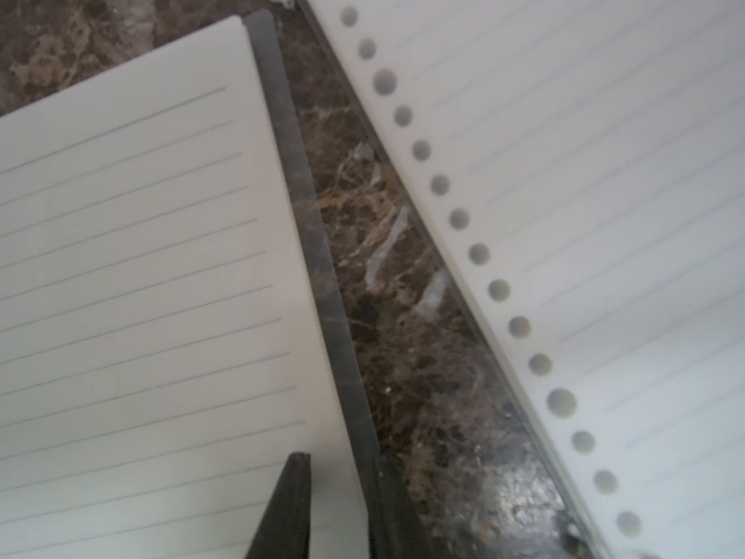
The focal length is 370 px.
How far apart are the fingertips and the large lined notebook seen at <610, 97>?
0.110 m
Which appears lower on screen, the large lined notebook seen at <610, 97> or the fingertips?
the fingertips
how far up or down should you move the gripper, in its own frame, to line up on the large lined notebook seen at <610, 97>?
up: 0.082 m
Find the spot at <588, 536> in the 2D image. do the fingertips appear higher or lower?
higher
